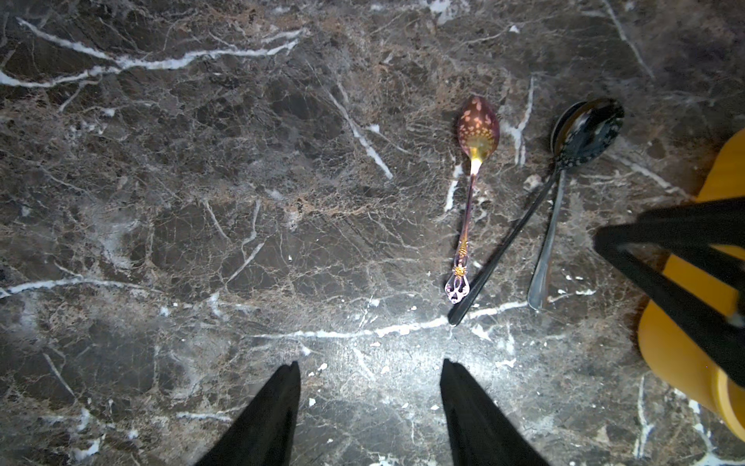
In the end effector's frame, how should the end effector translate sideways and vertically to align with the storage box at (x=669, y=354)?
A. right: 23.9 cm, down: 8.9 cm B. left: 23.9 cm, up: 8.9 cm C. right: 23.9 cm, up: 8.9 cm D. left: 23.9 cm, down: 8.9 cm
A
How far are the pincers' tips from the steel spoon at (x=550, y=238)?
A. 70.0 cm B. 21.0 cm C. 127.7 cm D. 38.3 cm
B
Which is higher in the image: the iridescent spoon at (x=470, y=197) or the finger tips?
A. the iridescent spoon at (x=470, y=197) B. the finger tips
A
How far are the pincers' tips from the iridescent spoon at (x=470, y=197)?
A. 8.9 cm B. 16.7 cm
B
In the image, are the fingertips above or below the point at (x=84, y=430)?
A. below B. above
B
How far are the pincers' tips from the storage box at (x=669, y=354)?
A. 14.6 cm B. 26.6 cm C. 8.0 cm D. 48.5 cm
B
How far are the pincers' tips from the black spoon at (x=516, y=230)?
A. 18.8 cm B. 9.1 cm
A
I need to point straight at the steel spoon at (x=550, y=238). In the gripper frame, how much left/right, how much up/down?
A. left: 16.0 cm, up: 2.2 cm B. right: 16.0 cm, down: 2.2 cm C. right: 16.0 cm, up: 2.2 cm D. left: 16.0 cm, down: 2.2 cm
B
